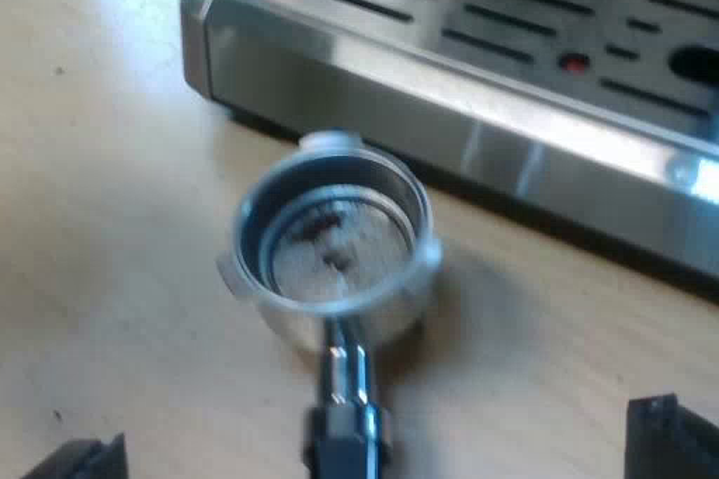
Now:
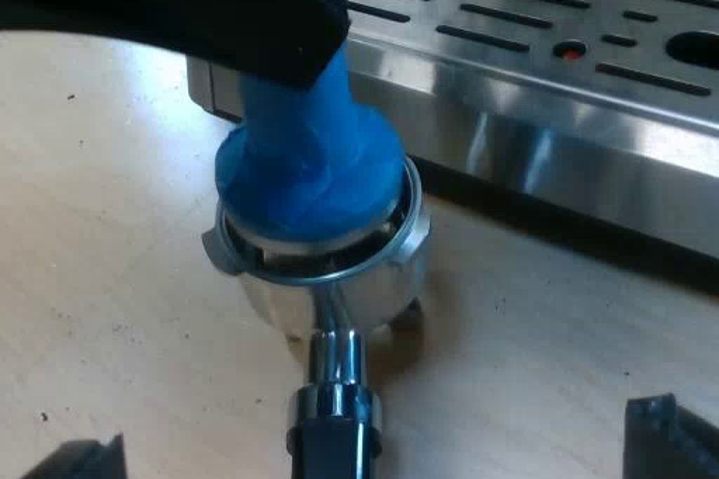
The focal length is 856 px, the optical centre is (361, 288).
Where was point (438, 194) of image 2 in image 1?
[436, 187]
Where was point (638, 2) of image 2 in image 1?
[641, 9]
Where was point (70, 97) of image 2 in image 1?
[59, 71]
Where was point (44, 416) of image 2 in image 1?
[57, 415]
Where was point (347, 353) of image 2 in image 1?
[357, 370]
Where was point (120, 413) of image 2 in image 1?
[131, 413]
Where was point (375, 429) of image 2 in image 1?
[385, 443]
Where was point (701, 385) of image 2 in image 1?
[690, 391]
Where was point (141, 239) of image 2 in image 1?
[143, 231]
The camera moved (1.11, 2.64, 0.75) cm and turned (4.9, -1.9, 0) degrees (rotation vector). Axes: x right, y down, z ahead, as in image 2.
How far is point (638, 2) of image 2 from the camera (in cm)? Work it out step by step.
In image 1: (641, 9)
Lens distortion: small
With the camera's turn undone = (641, 9) rotated by (-4.9, 1.9, 0) degrees = (666, 85)
Disparity in y = 85 - 2 = 83 px
Pixels from centre = 85 - 288 = -203 px
Depth = (focal length * move down - pixels from centre * move ahead) / disparity = (856 * 2.64 - (-203) * 0.75) / 83 = (2259.84 - (-152.25)) / 83 = 2412.09 / 83 = 29.1 cm
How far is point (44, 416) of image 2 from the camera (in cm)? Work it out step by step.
In image 1: (57, 415)
Lens distortion: small
With the camera's turn undone = (57, 415) rotated by (-4.9, 1.9, 0) degrees = (84, 489)
Disparity in y = 489 - 416 = 73 px
Pixels from centre = 489 - 288 = 201 px
Depth = (focal length * move down - pixels from centre * move ahead) / disparity = (856 * 2.64 - 201 * 0.75) / 73 = (2259.84 - 150.75) / 73 = 2109.09 / 73 = 28.9 cm
